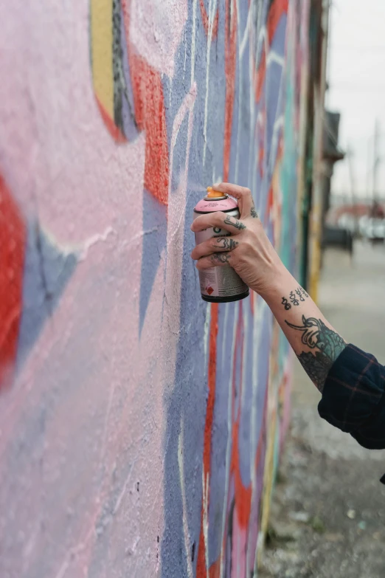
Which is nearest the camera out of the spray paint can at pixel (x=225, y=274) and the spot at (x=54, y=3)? the spot at (x=54, y=3)
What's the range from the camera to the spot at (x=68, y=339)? 106 centimetres
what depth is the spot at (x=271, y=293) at 146 centimetres
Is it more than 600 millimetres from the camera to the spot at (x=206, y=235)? yes
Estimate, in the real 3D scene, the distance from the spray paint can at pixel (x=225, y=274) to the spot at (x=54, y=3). 54 centimetres
